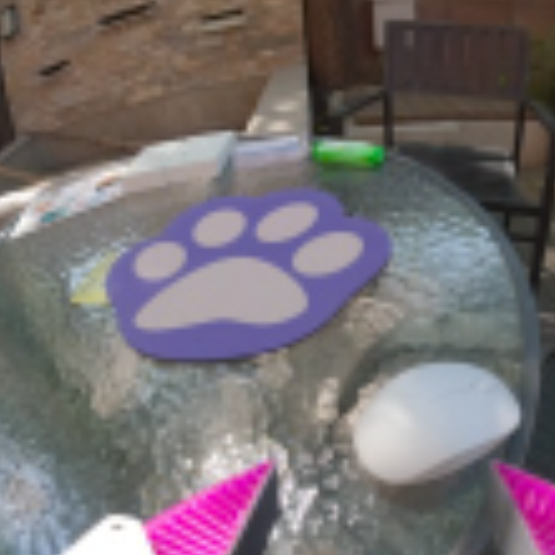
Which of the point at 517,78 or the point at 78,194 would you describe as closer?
the point at 78,194

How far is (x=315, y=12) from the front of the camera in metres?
2.626

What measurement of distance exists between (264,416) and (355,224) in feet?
0.749

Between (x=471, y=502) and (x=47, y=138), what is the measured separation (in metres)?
4.028

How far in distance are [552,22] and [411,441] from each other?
395.7cm

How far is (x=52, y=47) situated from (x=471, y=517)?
3.892m

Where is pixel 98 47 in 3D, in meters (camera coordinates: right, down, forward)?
(-1.510, -1.773, 2.892)

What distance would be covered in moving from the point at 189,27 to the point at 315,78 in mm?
1038

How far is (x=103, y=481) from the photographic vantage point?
0.242 meters

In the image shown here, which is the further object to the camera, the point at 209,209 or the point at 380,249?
the point at 209,209

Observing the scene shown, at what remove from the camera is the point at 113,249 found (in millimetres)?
480

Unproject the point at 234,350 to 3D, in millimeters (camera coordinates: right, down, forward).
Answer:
(-32, 51, 314)

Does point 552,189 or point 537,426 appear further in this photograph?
point 552,189

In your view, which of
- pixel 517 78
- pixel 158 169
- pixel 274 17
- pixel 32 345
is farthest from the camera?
pixel 274 17

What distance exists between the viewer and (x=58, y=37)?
2.795 m

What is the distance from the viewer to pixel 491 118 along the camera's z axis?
7.192 ft

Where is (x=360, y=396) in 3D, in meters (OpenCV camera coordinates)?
(0.050, 0.073, 0.264)

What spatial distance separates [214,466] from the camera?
24.1 cm

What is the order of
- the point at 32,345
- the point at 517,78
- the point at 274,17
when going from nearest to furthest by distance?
1. the point at 32,345
2. the point at 517,78
3. the point at 274,17

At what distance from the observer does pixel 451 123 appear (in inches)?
84.58

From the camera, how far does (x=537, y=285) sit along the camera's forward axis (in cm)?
104.1

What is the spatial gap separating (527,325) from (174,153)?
20.88 inches

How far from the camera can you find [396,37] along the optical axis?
1.263 m
